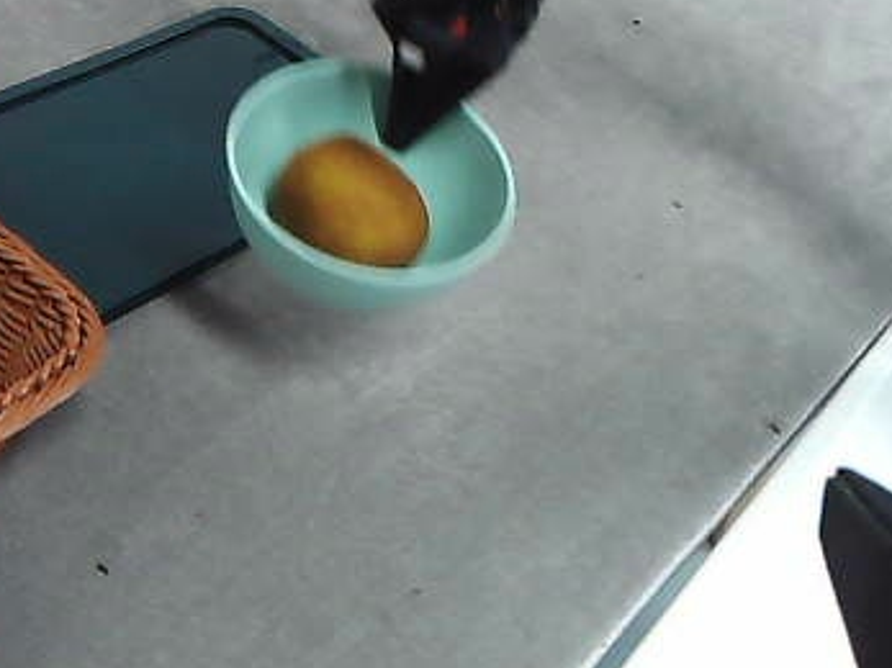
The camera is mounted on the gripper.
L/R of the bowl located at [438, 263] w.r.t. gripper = Right.
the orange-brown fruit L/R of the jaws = Left.
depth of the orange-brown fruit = 51.6 cm.
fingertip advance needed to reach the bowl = 37.4 cm.
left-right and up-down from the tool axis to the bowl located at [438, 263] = 1.8 cm right and 12.5 cm down.
